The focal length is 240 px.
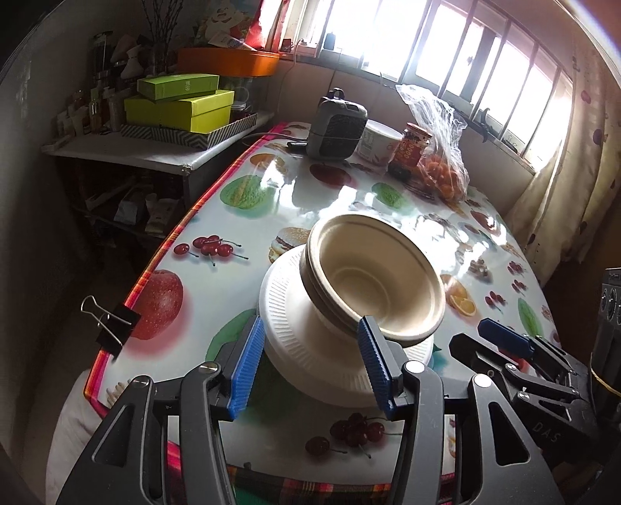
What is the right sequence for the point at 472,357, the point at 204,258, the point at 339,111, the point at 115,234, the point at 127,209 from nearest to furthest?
the point at 472,357, the point at 204,258, the point at 339,111, the point at 127,209, the point at 115,234

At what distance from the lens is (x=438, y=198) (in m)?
0.514

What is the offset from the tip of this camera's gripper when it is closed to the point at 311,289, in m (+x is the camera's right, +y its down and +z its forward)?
(0.002, -0.016, 0.028)

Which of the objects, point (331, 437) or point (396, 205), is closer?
point (331, 437)

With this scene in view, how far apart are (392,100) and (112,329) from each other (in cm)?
86.4

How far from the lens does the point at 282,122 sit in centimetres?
61.9

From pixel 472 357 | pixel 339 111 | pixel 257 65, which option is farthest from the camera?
pixel 257 65

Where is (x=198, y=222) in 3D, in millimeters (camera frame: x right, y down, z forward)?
(-140, -48, 277)

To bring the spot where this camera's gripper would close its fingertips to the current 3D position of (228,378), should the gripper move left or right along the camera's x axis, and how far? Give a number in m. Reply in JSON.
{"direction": "left", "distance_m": 0.028}

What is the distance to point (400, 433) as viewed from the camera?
0.162m

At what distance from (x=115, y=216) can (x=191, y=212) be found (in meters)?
0.526

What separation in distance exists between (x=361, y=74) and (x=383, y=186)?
45.0 centimetres

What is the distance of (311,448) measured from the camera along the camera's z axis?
0.476 ft

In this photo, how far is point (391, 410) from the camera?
63mm

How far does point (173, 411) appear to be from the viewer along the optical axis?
0.204 ft

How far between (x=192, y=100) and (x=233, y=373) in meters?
0.503

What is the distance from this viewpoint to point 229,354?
87mm

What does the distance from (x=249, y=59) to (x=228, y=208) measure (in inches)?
18.67

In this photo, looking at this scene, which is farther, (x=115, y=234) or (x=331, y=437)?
(x=115, y=234)

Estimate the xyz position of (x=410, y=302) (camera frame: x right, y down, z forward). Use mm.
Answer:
(95, 40, 207)

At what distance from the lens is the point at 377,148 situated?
50.7 cm

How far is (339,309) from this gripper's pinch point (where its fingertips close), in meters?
0.025

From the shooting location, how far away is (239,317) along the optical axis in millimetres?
211

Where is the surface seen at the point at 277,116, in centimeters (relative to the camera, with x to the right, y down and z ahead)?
(-10.7, -49.4, 70.7)

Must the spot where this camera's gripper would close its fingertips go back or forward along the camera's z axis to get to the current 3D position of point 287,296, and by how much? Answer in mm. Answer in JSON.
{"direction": "forward", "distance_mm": 81}

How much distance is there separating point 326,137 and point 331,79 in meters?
0.393

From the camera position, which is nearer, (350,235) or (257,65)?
(350,235)
